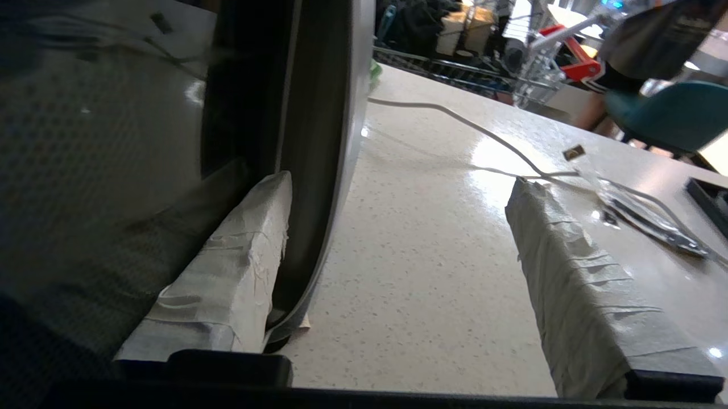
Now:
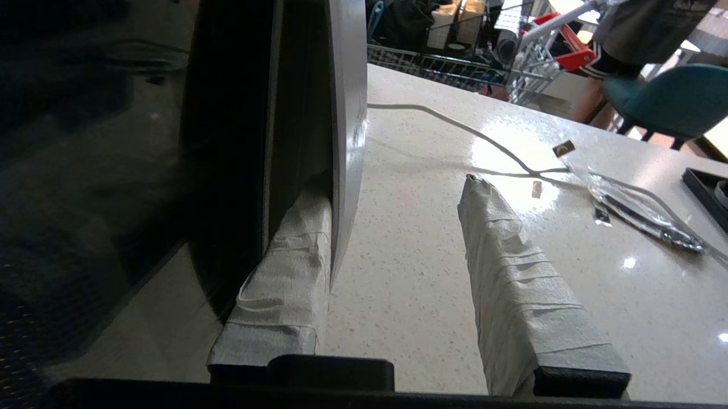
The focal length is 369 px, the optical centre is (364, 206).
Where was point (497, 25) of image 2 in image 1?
[506, 33]
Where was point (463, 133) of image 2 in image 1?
[475, 134]
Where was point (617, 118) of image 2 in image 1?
[617, 131]
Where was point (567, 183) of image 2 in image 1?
[576, 187]
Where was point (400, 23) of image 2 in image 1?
[411, 27]
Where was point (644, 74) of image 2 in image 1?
[644, 90]
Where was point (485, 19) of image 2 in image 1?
[493, 28]
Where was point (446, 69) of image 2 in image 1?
[454, 74]
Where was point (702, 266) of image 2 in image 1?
[706, 270]
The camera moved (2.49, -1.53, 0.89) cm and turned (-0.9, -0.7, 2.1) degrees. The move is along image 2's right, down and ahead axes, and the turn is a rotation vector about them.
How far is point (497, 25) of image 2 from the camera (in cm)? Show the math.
Same point in image 1: (506, 33)
Lens distortion: small
With the camera's turn undone = (506, 33) rotated by (0.9, 0.7, -2.1) degrees = (506, 20)
Parallax in x = 506 - 497 = 9 px, too small to triangulate
Estimated depth ~ 95.4 cm
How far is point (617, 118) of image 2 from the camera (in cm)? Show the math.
Same point in image 1: (617, 131)
Lens distortion: small
With the camera's turn undone = (617, 131) rotated by (0.9, 0.7, -2.1) degrees = (622, 115)
Parallax in x = 622 - 617 = 5 px, too small to triangulate
Estimated depth ~ 185.0 cm
